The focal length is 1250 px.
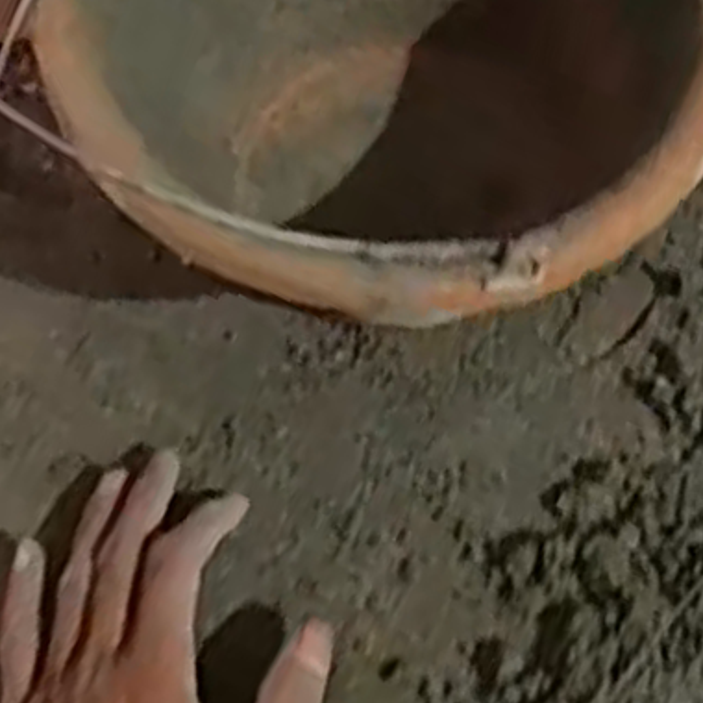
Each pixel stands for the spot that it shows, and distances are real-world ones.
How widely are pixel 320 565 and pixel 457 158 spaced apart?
0.676 feet

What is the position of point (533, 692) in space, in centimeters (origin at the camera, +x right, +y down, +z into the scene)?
(7.0, 13.1, 48.6)

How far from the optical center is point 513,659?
0.495 metres

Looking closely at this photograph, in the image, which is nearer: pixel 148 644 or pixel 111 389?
pixel 148 644

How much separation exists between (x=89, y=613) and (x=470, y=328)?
0.205 meters

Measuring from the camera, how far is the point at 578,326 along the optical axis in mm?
568

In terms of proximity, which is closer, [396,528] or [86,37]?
[86,37]

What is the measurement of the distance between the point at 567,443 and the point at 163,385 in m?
0.181

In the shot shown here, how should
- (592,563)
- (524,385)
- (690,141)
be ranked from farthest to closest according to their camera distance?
1. (524,385)
2. (592,563)
3. (690,141)

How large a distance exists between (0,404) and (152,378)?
0.068 metres

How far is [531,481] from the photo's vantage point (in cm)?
53.3

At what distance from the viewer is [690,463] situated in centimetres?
52.4

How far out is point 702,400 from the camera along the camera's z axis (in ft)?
1.758

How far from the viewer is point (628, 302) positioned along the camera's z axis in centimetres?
56.9

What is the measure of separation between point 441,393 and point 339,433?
0.049m

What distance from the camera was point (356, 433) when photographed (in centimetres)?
55.3

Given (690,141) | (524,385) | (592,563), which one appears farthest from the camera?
(524,385)

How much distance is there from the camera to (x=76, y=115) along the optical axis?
0.439m

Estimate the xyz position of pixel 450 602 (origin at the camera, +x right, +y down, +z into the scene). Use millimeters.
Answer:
(40, 101, 513)

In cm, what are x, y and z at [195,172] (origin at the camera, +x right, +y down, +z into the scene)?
(-6.9, -7.9, 55.7)

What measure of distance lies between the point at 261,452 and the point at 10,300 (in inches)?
6.02

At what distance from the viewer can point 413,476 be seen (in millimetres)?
541
